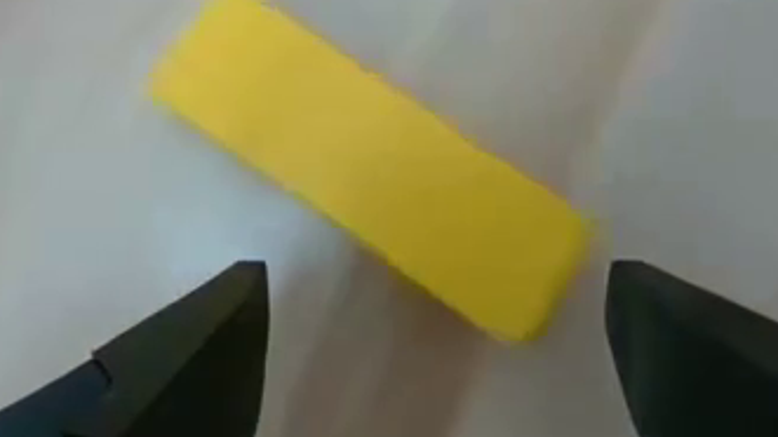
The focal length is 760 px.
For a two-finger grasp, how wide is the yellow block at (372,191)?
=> approximately 2.4 centimetres
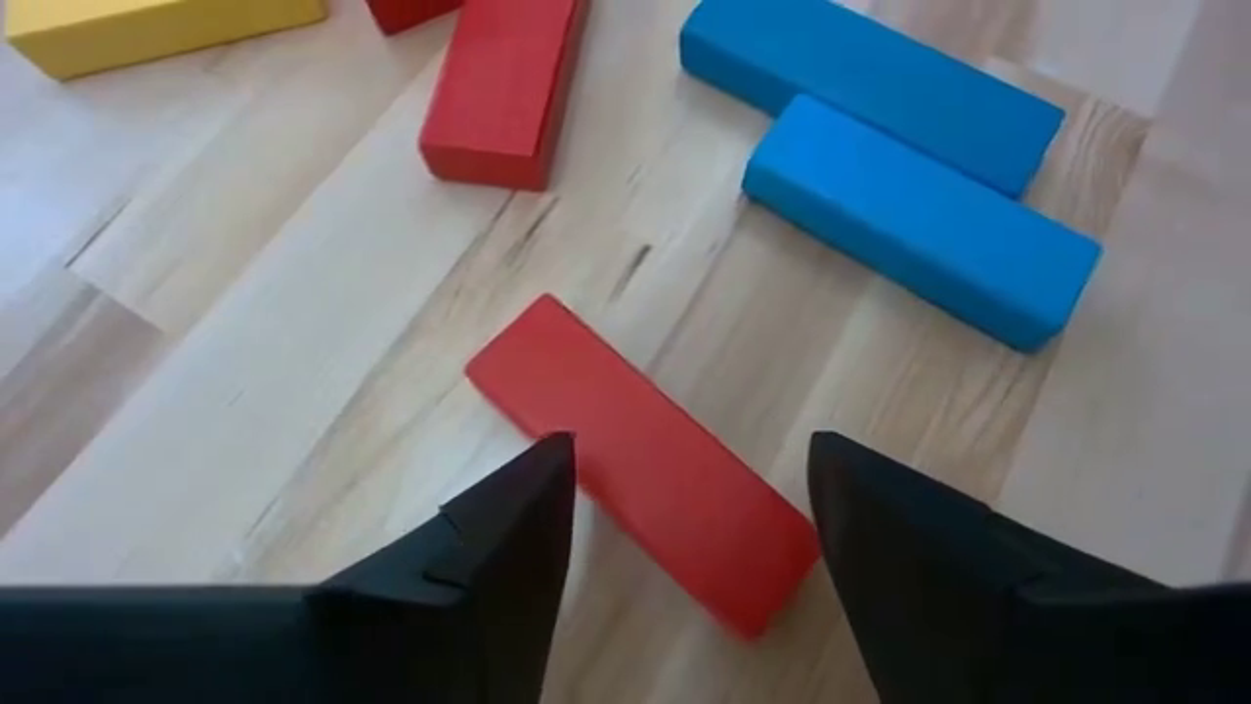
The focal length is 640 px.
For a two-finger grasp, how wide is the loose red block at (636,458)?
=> approximately 2.5 centimetres
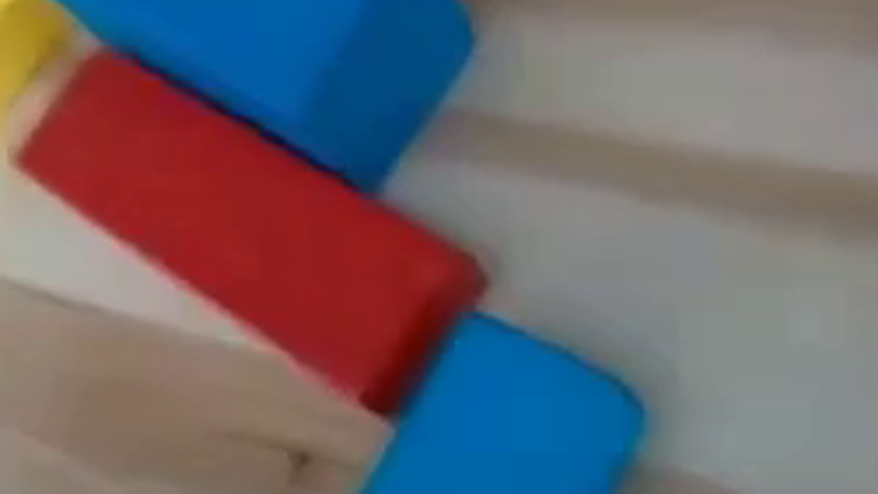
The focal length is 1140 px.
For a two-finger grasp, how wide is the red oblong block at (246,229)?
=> approximately 2.4 centimetres
